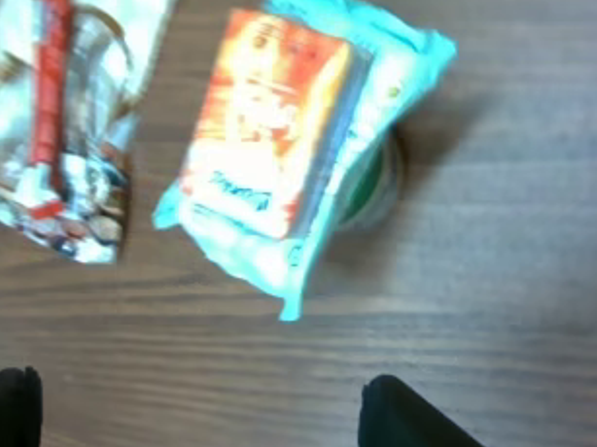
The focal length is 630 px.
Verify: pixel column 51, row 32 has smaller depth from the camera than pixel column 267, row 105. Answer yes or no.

no

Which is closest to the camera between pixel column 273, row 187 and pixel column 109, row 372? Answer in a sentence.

Pixel column 273, row 187 is in front.

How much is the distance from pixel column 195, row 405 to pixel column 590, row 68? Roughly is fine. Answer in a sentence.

I get 0.28 m.

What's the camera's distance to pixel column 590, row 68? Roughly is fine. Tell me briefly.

Depth: 0.31 m.

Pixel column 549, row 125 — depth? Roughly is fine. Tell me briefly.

0.32 m, roughly.

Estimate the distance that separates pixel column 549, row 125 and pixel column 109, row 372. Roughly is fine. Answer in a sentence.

They're about 0.29 m apart.

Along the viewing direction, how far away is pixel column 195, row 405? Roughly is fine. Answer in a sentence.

It's about 0.38 m away.

